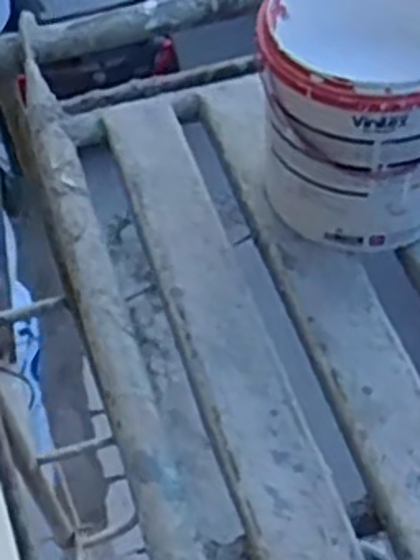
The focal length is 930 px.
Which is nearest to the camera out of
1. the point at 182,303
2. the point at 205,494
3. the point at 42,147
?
the point at 205,494

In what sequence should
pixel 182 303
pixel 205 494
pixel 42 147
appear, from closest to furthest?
pixel 205 494, pixel 182 303, pixel 42 147

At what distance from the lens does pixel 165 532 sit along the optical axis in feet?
2.260

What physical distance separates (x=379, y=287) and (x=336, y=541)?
0.230 m

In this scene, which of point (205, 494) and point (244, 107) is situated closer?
point (205, 494)

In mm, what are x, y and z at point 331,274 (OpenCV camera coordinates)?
(107, -5, 813)

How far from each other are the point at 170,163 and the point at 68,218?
0.113m

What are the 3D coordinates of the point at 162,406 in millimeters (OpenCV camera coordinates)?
(-38, 102, 752)

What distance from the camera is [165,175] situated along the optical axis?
898mm

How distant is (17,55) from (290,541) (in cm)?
64.1

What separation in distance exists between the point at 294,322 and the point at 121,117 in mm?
316

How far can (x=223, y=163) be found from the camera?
914mm

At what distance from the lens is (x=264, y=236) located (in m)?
0.858

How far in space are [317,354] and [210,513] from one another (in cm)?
16.0

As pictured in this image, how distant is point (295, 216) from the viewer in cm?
83.9

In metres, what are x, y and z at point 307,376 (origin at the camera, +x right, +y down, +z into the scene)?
(0.080, 0.079, 0.763)

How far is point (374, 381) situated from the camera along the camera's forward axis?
0.749 metres

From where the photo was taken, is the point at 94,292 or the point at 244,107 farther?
the point at 244,107

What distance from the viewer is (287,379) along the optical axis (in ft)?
2.491

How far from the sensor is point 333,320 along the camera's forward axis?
0.787 metres

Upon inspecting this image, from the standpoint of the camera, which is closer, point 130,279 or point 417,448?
point 417,448

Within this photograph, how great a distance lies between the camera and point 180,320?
31.28 inches

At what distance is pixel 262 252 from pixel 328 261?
6.2 cm
